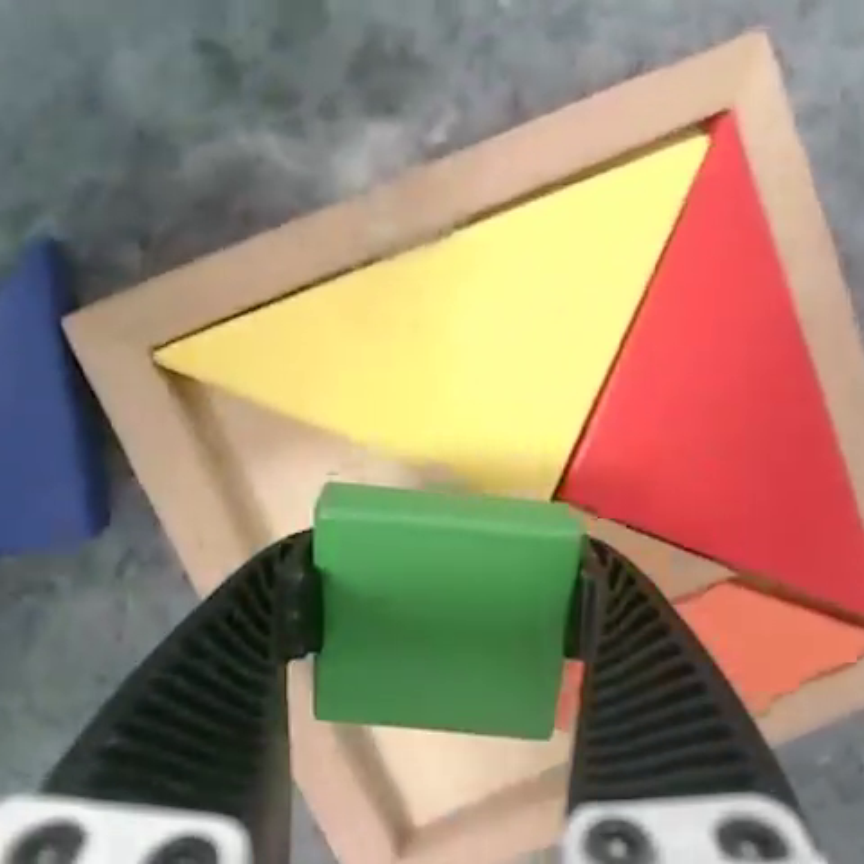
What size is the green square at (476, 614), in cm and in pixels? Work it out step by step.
Real size ≈ 3.5 cm
Edge pixels: (322, 601), (566, 622)
Size in pixels = √((566 - 322)² + (622 - 601)²) = 245 px
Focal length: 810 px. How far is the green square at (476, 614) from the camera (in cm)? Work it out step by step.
Distance from the camera = focal length × real size / size in pixels = 810 × 3.5 / 245 = 11.6 cm
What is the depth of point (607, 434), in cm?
13.7
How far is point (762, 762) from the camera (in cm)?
8.4
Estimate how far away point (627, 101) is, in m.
0.13
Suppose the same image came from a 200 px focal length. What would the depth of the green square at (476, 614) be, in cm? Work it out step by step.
Distance from the camera = focal length × real size / size in pixels = 200 × 3.5 / 245 = 2.9 cm
